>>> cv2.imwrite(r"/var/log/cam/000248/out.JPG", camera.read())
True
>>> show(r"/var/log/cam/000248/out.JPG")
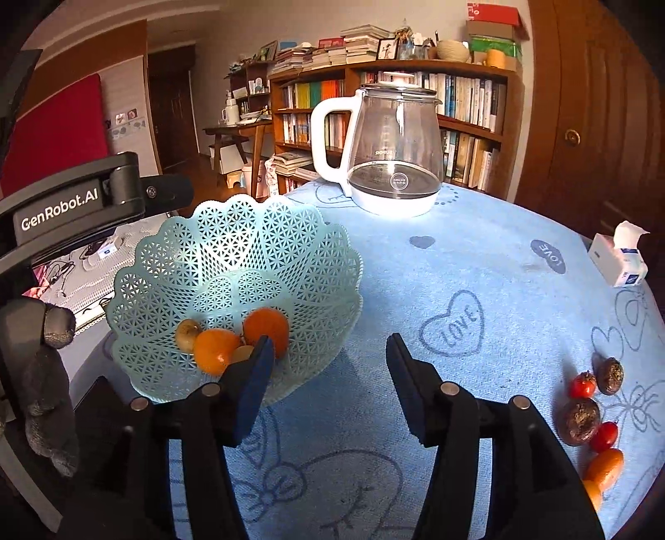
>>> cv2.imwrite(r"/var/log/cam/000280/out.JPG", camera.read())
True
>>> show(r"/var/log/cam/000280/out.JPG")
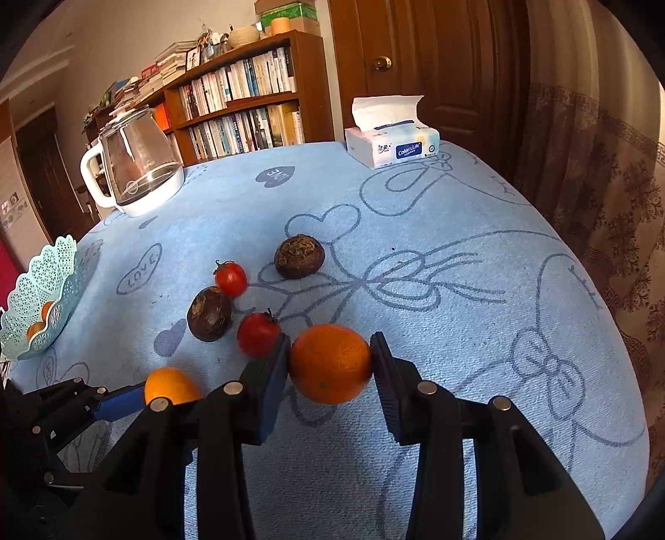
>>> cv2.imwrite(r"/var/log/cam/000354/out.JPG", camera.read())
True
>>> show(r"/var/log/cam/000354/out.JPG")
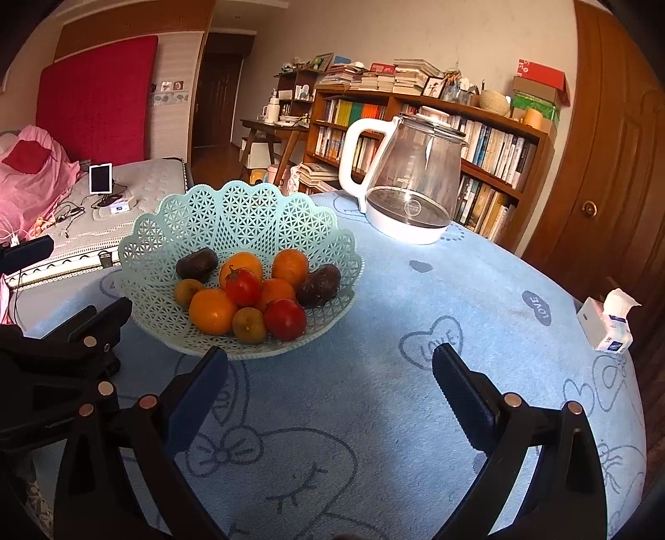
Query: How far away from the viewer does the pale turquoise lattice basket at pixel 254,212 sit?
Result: Around 283 mm.
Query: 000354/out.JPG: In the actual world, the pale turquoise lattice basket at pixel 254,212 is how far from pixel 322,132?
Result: ~1793 mm
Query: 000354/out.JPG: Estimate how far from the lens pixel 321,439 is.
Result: It's about 139 mm away.
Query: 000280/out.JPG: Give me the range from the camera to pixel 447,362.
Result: Roughly 139 mm from the viewpoint.
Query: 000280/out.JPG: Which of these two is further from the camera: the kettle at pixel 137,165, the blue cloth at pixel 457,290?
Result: I'd go with the kettle.
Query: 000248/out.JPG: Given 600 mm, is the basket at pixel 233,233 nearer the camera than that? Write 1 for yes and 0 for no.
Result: 1
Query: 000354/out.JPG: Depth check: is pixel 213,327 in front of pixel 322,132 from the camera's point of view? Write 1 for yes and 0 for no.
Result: 1
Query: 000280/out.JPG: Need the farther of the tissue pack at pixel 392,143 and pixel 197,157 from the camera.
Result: Pixel 197,157 is the more distant one.
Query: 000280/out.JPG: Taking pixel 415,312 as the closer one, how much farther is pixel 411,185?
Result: 122 mm behind.
